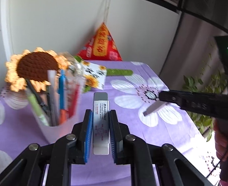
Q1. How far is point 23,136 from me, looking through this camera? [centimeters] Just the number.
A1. 19.9

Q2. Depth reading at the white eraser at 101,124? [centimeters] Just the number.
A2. 11.5

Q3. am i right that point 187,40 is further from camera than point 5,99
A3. Yes

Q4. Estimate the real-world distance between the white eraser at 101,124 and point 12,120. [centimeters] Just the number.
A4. 24.9

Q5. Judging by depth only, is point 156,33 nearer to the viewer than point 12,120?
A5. No

